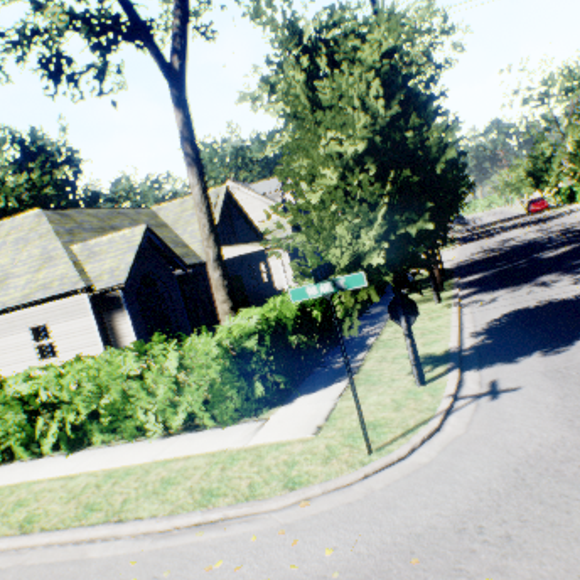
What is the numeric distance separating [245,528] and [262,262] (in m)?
33.4

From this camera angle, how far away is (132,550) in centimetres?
631

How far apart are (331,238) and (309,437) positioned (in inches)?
117

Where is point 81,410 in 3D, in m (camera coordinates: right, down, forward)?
(-3.95, 2.33, 10.61)

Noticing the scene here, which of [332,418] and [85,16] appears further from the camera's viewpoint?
[85,16]

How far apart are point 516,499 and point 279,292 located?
35801 millimetres

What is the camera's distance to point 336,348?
45.9ft

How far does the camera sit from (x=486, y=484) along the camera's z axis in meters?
5.39

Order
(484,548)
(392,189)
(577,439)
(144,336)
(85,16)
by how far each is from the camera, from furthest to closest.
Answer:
1. (144,336)
2. (85,16)
3. (392,189)
4. (577,439)
5. (484,548)

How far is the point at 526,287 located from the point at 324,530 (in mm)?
12564

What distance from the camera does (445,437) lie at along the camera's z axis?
6.81 metres

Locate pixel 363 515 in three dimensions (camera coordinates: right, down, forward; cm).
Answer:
(78, 235, 551)

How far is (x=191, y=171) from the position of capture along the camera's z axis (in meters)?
16.3

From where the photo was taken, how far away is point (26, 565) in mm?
6720

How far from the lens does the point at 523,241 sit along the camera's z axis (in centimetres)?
2951

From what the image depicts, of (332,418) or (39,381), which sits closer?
(332,418)

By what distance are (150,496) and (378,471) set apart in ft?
10.5

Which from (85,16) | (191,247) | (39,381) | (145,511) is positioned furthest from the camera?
(191,247)

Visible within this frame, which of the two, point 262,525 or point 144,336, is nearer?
point 262,525

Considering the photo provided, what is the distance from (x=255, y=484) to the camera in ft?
22.5

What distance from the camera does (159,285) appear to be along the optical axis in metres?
25.5

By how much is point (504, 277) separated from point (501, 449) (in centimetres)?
1398

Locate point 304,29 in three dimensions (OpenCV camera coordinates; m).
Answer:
(0.24, -3.88, 8.15)
